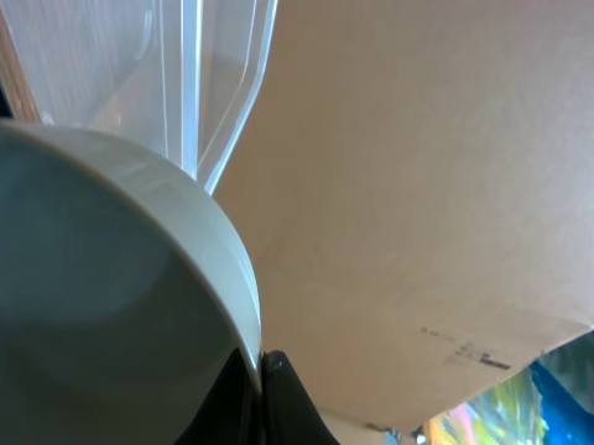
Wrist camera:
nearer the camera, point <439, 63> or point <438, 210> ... point <439, 63>
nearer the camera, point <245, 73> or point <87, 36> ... point <87, 36>
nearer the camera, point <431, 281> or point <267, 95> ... point <267, 95>
